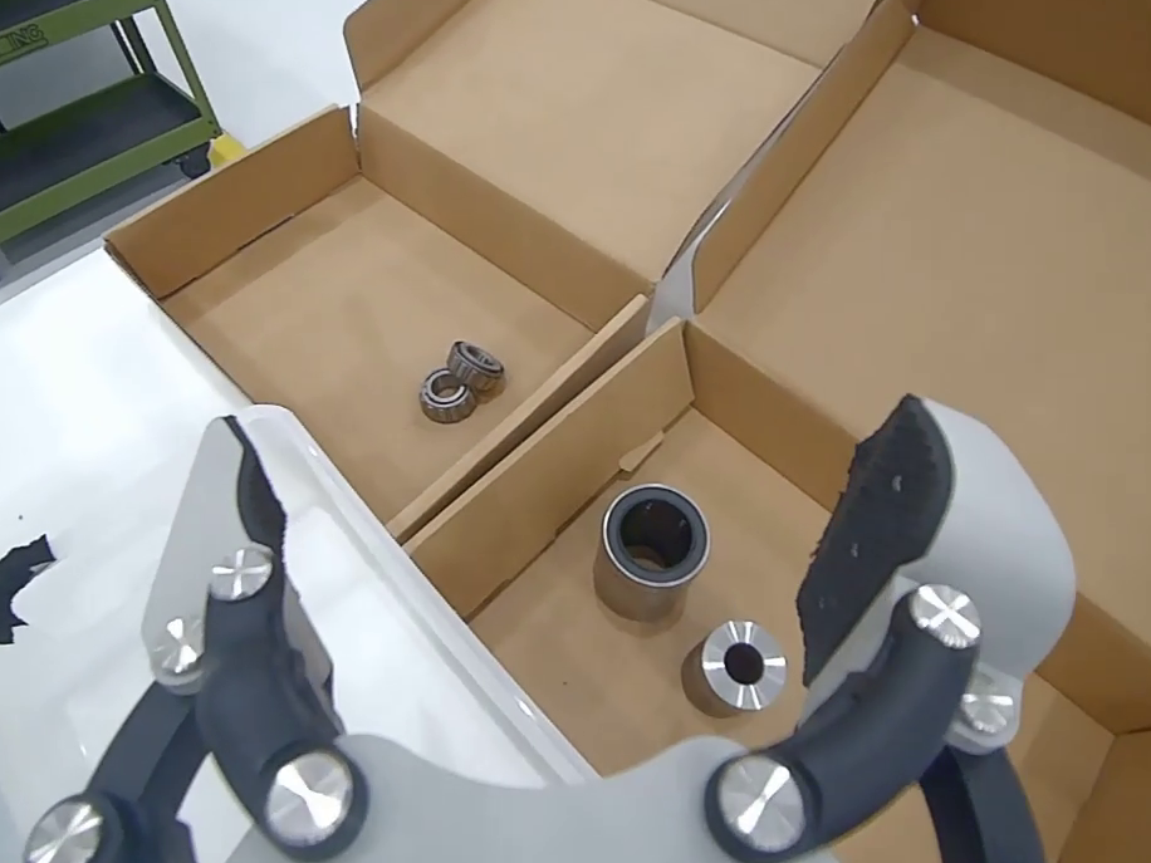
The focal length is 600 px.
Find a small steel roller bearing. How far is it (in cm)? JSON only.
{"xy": [468, 364], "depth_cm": 38.2}
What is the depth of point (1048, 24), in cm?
26.3
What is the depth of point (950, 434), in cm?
8.6
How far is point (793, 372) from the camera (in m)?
0.323
